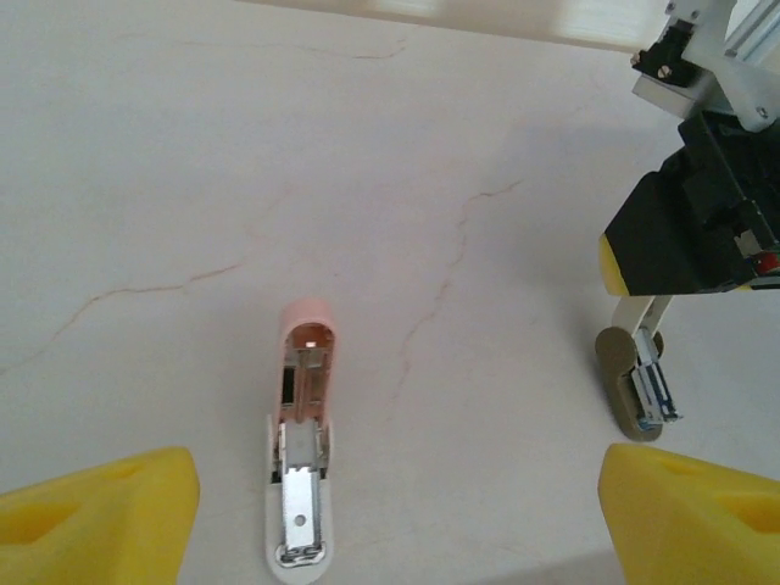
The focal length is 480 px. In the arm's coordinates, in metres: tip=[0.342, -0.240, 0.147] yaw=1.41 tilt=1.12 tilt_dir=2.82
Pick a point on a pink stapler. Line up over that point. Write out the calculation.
Pink stapler: at (299, 524)
Going straight down, the gripper lands at: (307, 558)
Gap right in the picture ≈ -0.005 m
Gap up in the picture ≈ 0.011 m
Picture right, in the arm's axes = (cos(yaw), sin(yaw)) = (cos(1.41), sin(1.41)) = (0.160, 0.987)
Picture up, in the arm's axes = (-sin(yaw), cos(yaw)) = (-0.987, 0.160)
Move = gap right × picture right + gap up × picture up = -0.005 × (0.160, 0.987) + 0.011 × (-0.987, 0.160) = (-0.012, -0.003) m
Target = tip + move = (0.342, -0.240) + (-0.012, -0.003) = (0.330, -0.243) m
Length of the move = √((-0.012)² + (-0.003)²) = 0.012 m
Lined up before moving (within 0.02 m)? 0.012 < 0.02, so yes
